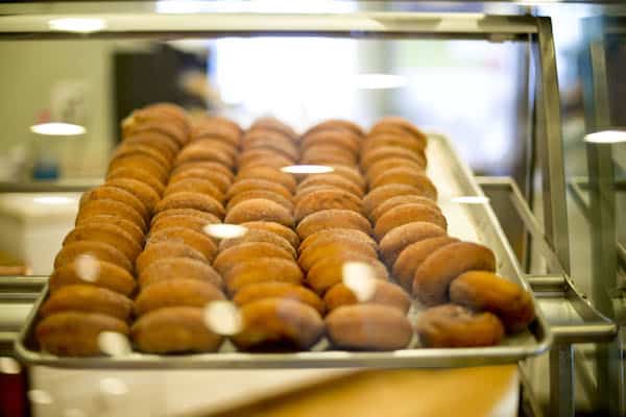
Measured from the camera, the surface at [32, 283] is one hundred thirteen centimetres away.
The distance separating the metal baking tray at [324, 354] and the donut at [76, 333] is roughly twenty-two centimetres.
The camera sees the metal baking tray at [324, 354] at a depth of ninety-nine centimetres.
By my estimate, the surface at [610, 278] is one hundred nineteen centimetres from the camera.
